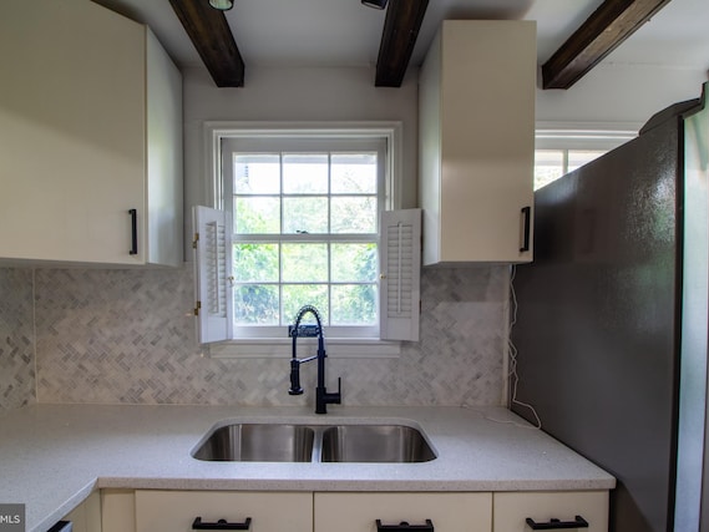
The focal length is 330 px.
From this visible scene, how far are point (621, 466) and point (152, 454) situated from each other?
1.42 m

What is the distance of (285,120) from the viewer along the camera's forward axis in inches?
61.4

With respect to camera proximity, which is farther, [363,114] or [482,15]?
[363,114]

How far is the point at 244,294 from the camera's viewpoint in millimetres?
1627

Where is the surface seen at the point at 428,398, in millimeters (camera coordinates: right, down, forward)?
(338, 617, 1577)

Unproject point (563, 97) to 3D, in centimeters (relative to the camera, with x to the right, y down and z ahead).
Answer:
(98, -79, 163)

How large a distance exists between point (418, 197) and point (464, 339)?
0.70 metres

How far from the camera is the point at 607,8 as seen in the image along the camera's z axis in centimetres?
122

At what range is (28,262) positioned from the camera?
3.78 ft

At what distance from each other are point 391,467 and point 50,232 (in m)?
1.34

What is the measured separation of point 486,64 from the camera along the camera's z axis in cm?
124

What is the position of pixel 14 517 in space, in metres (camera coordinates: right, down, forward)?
(-0.79, 0.59, 0.73)

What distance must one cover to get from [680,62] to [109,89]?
7.99ft

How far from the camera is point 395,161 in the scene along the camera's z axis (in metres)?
1.58

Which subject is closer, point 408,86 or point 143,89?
point 143,89

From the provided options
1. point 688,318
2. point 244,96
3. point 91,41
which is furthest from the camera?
point 244,96

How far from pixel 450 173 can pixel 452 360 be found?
86 centimetres

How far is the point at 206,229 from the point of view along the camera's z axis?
141 cm

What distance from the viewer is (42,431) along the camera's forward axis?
3.92 ft

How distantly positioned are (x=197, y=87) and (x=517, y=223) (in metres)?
1.52

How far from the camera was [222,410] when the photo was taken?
147 cm

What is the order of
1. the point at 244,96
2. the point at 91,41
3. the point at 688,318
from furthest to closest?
the point at 244,96 → the point at 91,41 → the point at 688,318
